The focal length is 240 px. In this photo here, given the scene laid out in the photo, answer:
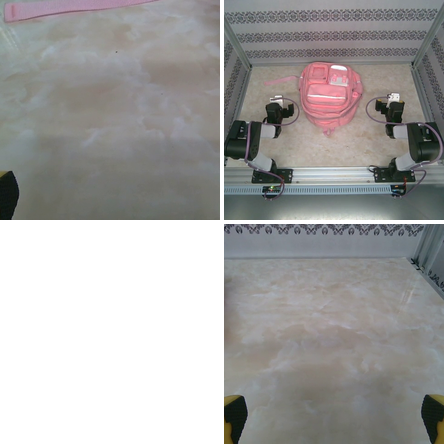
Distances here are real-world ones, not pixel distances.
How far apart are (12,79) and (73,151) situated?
0.097 meters

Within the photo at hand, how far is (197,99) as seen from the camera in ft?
0.593

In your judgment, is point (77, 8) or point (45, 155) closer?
point (45, 155)

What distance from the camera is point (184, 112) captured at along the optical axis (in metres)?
0.175

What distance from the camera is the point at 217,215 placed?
0.134 m

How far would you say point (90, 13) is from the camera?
26.3 centimetres

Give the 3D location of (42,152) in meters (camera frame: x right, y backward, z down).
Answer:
(-0.047, -0.173, 0.030)

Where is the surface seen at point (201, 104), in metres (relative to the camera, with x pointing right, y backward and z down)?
(0.070, -0.178, -0.004)

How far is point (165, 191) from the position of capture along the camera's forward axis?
5.75 inches

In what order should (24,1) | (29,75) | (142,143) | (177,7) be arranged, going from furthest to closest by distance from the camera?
(24,1) > (177,7) > (29,75) > (142,143)

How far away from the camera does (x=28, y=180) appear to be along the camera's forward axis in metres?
0.163

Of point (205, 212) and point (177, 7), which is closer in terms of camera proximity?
point (205, 212)

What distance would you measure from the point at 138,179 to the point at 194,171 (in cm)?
3.6

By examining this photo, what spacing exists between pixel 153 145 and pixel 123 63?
0.084 m

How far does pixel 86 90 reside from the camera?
200 millimetres

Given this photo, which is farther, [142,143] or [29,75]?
[29,75]

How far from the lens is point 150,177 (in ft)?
0.500

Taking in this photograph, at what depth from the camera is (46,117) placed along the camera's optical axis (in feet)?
0.624

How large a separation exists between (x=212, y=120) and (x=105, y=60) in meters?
0.108

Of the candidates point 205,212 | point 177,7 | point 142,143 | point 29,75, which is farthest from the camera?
point 177,7

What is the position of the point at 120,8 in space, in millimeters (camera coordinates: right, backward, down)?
(12, -262, -113)

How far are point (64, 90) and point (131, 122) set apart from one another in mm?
65

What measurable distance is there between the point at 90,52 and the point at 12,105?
3.28 inches
